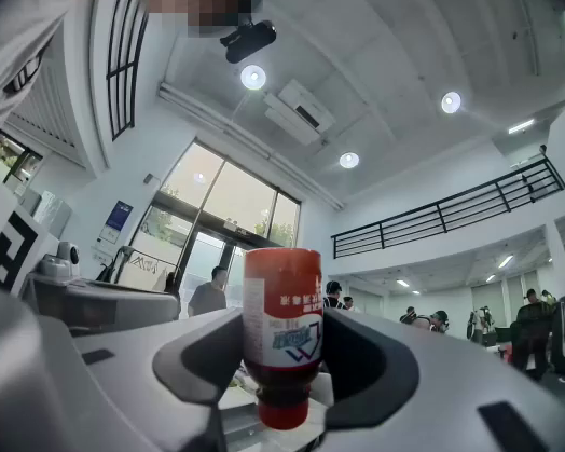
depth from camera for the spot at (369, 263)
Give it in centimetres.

Maybe 380.7 cm.

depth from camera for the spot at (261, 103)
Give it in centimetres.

Maybe 361.1 cm.

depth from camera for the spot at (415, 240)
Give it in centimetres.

Maybe 306.1 cm.

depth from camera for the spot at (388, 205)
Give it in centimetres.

Maybe 400.1 cm.

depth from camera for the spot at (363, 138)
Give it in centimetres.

Maybe 427.5 cm.

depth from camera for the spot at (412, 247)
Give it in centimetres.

Maybe 306.5 cm.

